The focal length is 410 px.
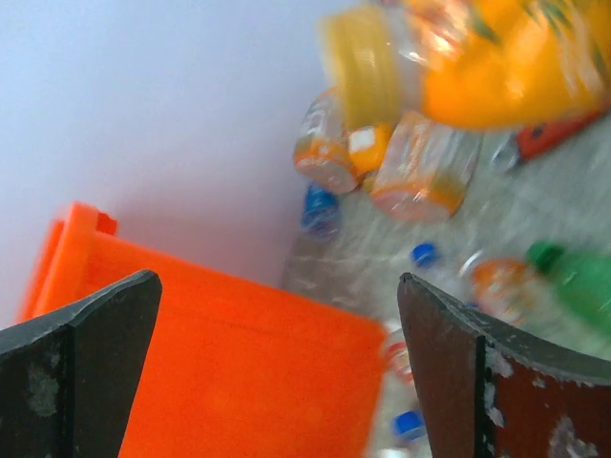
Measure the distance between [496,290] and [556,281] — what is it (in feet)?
0.147

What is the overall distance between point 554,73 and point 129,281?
141mm

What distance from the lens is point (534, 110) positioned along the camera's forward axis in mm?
130

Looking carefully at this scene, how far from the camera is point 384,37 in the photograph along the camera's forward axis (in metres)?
0.132

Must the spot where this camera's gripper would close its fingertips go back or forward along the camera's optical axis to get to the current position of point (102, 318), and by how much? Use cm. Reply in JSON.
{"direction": "back", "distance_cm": 4.5}

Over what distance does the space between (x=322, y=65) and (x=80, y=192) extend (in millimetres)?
456

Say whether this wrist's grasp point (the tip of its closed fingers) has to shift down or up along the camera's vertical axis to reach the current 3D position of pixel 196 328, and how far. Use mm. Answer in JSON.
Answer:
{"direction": "down", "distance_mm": 69}

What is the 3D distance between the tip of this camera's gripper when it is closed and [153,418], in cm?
26.0

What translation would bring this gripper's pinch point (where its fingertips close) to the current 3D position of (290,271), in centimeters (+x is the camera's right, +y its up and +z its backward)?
(-1.7, -5.8, -59.0)

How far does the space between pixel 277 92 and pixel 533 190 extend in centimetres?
44.1

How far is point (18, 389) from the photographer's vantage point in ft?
0.237

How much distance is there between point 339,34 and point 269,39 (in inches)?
24.01

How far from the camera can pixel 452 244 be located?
1.578 ft

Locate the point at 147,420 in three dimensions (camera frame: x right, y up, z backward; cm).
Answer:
(-13.0, -15.8, -33.3)

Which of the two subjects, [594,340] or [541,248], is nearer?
[594,340]

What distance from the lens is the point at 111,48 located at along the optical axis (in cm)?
56.7

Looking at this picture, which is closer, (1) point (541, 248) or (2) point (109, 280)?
(2) point (109, 280)

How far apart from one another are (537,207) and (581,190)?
4.0cm

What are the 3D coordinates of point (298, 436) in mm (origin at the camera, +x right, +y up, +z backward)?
(-8, -217, -427)

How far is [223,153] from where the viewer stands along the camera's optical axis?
0.670 meters

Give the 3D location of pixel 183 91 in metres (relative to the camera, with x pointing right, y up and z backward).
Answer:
(-0.186, 0.211, -0.624)

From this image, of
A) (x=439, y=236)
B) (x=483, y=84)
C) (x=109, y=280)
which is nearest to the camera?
(x=483, y=84)

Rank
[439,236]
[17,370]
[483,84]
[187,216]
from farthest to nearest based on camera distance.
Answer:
[187,216]
[439,236]
[483,84]
[17,370]

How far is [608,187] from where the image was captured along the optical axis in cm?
36.7

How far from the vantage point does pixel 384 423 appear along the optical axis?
0.480 metres

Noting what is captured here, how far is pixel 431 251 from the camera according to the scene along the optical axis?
1.516 ft
